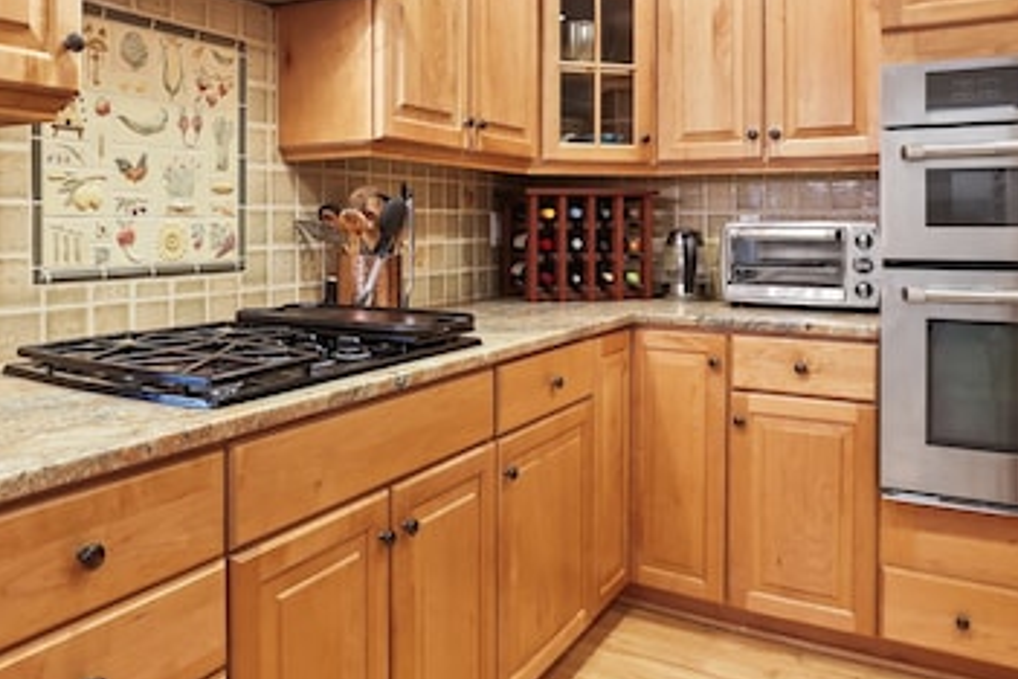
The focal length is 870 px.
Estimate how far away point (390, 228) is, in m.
2.184
